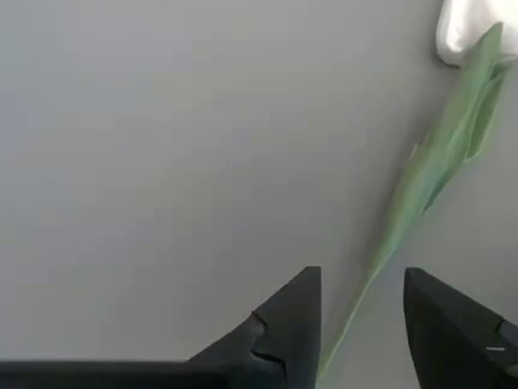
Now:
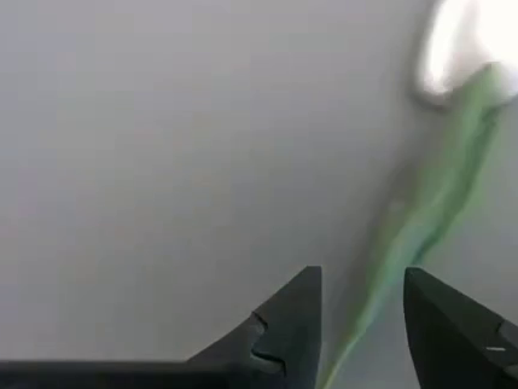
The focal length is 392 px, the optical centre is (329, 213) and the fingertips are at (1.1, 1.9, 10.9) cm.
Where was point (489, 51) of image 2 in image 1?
[500, 12]
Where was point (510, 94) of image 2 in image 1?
out of view
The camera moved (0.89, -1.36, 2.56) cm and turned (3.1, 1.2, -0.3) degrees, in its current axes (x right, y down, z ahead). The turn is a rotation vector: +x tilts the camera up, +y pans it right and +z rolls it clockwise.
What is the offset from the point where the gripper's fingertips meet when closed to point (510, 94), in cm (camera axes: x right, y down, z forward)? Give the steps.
Same point in image 1: out of view, so can't triangulate
Depth: about 12.1 cm
Right of the camera = (x - centre x) * depth / focal length = (510 - 329) * 12.1 / 392 = 5.6 cm
Down from the camera = (y - centre y) * depth / focal length = (94 - 213) * 12.1 / 392 = -3.7 cm
From the fingertips = (right, down, depth) - fingertips = (5.6, -3.7, 12.1) - (1.1, 1.9, 10.9) = (4.5, -5.6, 1.2) cm
Between the fingers? no
